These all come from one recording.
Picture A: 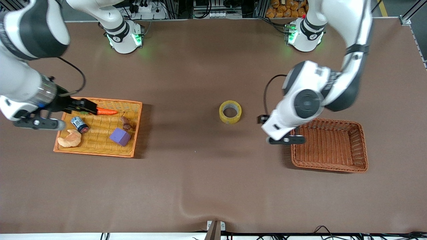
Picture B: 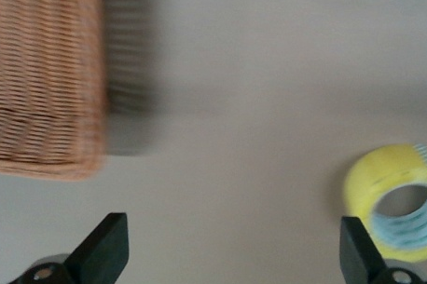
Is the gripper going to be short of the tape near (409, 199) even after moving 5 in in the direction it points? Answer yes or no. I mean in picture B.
Yes.

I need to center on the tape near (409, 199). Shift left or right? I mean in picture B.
Right.

